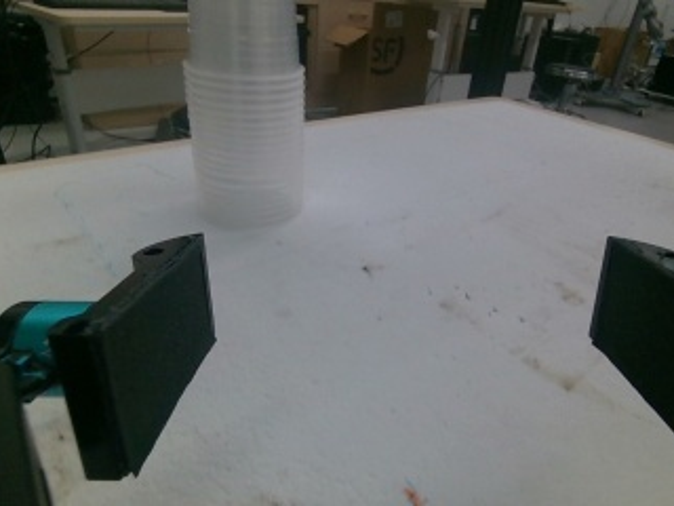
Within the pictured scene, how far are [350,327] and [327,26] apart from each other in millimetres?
2823

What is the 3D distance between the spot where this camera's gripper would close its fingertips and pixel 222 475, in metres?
0.095

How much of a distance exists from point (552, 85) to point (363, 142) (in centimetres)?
307.9

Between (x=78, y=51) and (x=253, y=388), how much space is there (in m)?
2.343

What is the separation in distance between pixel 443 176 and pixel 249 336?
251 millimetres

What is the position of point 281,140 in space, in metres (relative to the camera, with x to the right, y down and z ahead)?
(-0.033, -0.068, 0.277)

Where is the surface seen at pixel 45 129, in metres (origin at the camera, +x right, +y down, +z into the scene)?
(-1.426, -0.605, 2.303)

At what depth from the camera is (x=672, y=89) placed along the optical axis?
394.7 cm

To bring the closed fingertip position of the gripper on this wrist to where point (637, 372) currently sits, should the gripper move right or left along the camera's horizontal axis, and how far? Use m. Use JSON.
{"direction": "right", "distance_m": 0.044}

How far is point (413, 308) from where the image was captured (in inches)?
9.30

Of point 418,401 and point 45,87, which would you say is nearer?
point 418,401

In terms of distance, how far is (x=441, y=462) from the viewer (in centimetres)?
16.1

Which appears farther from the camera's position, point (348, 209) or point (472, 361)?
point (348, 209)

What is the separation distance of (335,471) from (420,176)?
28.5 cm

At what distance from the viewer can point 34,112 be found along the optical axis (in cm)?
230.5

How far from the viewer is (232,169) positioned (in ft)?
0.904

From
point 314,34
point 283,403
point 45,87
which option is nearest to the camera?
point 283,403

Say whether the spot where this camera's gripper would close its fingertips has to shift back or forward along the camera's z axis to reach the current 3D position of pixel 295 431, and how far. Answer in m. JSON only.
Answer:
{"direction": "forward", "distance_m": 0.057}

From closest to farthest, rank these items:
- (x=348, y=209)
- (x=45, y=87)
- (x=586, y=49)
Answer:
(x=348, y=209)
(x=45, y=87)
(x=586, y=49)

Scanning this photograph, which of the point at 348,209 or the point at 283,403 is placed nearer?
the point at 283,403

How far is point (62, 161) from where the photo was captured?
37.4 centimetres

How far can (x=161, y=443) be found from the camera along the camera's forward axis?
0.164 metres

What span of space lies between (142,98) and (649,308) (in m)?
1.957

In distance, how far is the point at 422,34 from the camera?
2.515 m

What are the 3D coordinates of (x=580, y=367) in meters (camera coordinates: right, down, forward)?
(0.112, 0.053, 0.204)

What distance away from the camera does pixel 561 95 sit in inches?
116.79

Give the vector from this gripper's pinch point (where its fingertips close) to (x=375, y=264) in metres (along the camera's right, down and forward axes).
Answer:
(0.008, -0.001, 0.157)
